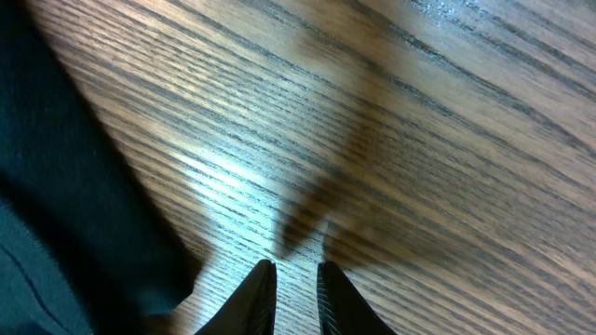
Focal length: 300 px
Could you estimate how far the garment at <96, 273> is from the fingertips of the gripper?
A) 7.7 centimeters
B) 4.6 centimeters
A
